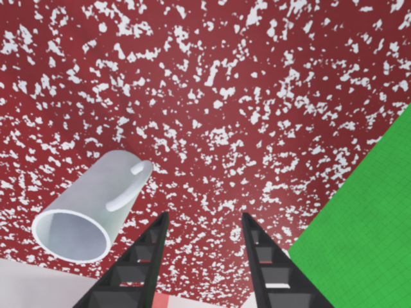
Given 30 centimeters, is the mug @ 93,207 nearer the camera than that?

Yes

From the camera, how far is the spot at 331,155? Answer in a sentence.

The z-distance from the camera to the spot at 331,155 is 25.8 centimeters.

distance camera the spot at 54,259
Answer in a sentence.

Seen from the camera, the spot at 54,259 lies at a depth of 36.0 centimeters.

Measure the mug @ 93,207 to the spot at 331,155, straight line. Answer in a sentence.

The segment joining the mug @ 93,207 and the spot at 331,155 has a length of 28.3 centimeters.

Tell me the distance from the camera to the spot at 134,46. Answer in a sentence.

The distance between the lens and the spot at 134,46 is 20.4 centimeters.

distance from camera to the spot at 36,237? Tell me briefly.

The spot at 36,237 is at a depth of 17.1 centimeters.

